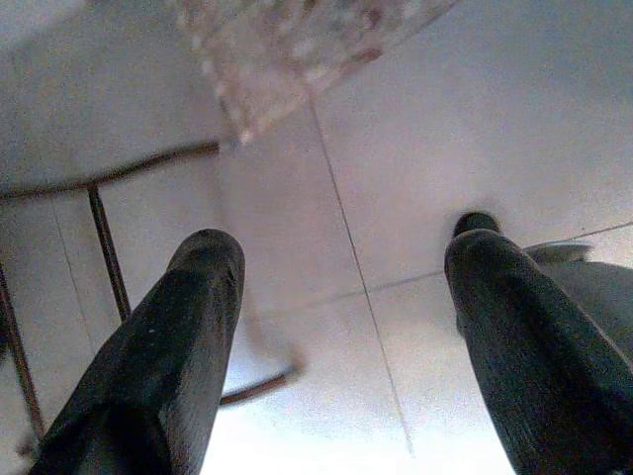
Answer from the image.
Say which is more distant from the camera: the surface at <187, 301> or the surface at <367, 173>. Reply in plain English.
The surface at <367, 173>, it's more distant.

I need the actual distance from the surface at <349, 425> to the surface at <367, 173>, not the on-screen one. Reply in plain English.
It's about 414mm.

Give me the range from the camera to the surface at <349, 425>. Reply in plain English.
The depth is 676mm.

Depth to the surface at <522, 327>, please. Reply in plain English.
Roughly 69mm from the viewpoint.

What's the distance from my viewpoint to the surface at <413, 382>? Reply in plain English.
643mm, roughly.

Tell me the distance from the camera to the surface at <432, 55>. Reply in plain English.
Close to 596mm.

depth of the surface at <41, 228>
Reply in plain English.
Depth: 834mm.

